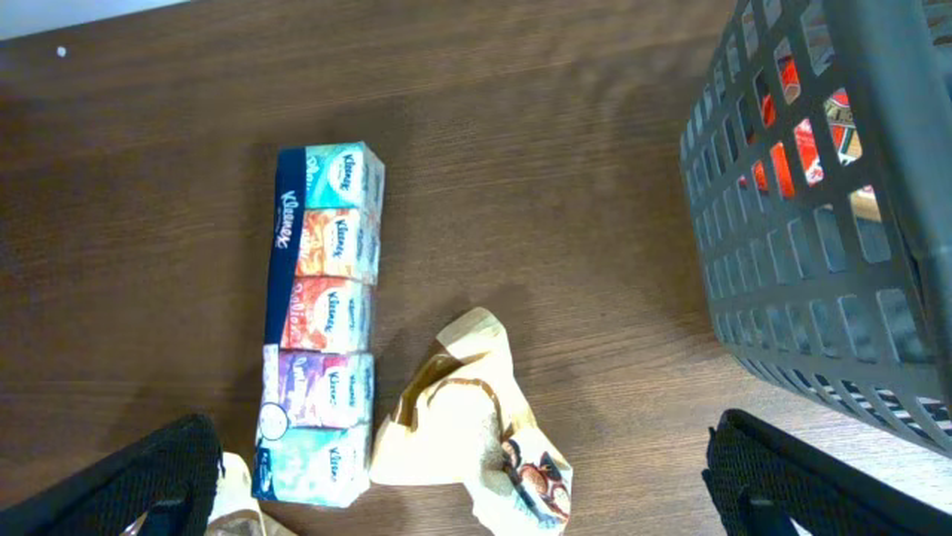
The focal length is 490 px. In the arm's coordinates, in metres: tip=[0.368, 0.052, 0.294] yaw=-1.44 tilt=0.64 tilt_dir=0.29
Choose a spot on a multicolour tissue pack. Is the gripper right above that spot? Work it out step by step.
Multicolour tissue pack: pixel (316, 414)
Spot straight below the gripper: (515, 379)
Gap right in the picture ≈ -0.141 m
Gap up in the picture ≈ -0.027 m
Picture right, in the arm's axes = (cos(yaw), sin(yaw)) = (cos(-1.44), sin(-1.44)) = (0.130, -0.991)
Picture up, in the arm's axes = (-sin(yaw), cos(yaw)) = (0.991, 0.130)
Move = gap right × picture right + gap up × picture up = -0.141 × (0.130, -0.991) + (-0.027) × (0.991, 0.130) = (-0.045, 0.136) m
New position = tip + move = (0.368, 0.052) + (-0.045, 0.136) = (0.323, 0.188) m
Length of the move = √((-0.045)² + 0.136²) = 0.143 m
Lined up (within 0.02 m)? 0.143 ≥ 0.02, so no
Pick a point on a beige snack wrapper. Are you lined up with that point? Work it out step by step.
Beige snack wrapper: pixel (461, 436)
Spot straight below the gripper: (515, 379)
Gap right in the picture ≈ -0.039 m
Gap up in the picture ≈ -0.042 m
Picture right, in the arm's axes = (cos(yaw), sin(yaw)) = (cos(-1.44), sin(-1.44)) = (0.130, -0.991)
Picture up, in the arm's axes = (-sin(yaw), cos(yaw)) = (0.991, 0.130)
Move = gap right × picture right + gap up × picture up = -0.039 × (0.130, -0.991) + (-0.042) × (0.991, 0.130) = (-0.047, 0.033) m
New position = tip + move = (0.368, 0.052) + (-0.047, 0.033) = (0.321, 0.085) m
Length of the move = √((-0.047)² + 0.033²) = 0.057 m
Lined up (within 0.02 m)? 0.057 ≥ 0.02, so no
